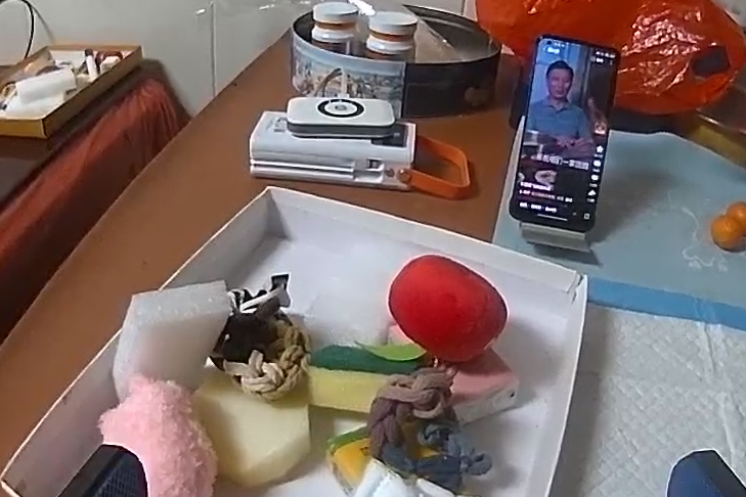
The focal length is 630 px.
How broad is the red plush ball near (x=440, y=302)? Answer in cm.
6.4cm

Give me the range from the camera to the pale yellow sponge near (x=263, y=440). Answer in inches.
12.5in

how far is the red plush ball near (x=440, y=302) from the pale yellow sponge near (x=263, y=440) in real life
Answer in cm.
11.9cm

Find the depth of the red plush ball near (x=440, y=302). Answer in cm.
33.5cm

